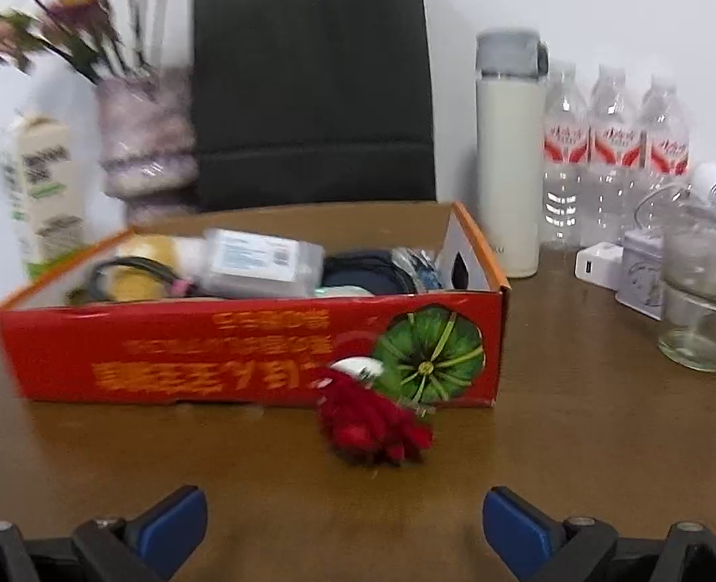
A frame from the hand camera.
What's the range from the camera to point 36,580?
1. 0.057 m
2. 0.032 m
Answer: 1. 0.057 m
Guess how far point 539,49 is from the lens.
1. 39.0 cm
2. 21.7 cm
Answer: 1. 39.0 cm
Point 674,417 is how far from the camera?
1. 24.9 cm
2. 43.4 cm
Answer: 1. 24.9 cm
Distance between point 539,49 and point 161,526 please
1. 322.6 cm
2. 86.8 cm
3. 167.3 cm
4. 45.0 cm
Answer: 4. 45.0 cm
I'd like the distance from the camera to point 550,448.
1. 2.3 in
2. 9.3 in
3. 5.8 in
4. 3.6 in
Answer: 2. 9.3 in
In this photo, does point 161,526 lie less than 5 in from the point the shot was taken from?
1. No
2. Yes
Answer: 2. Yes
